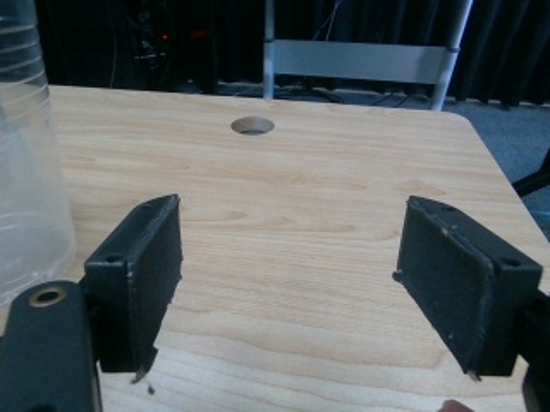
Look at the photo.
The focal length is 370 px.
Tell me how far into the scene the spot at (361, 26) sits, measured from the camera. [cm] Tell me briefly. From the viewpoint of this photo, the spot at (361, 26) is 191.2 centimeters away.
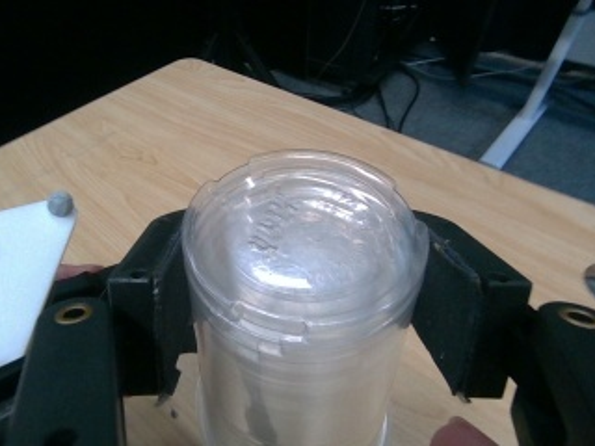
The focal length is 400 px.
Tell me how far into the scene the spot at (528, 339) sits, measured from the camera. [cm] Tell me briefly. From the viewpoint of this photo, the spot at (528, 339) is 7.5 centimeters away.
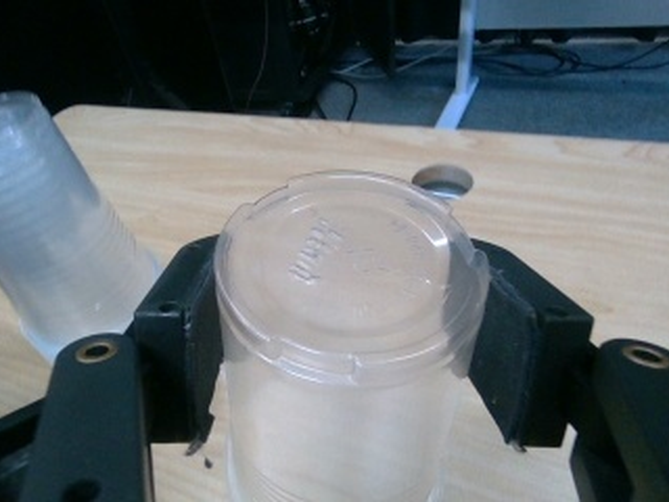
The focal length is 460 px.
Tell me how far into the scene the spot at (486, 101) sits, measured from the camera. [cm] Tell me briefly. From the viewpoint of this photo, the spot at (486, 101) is 165.6 centimeters away.
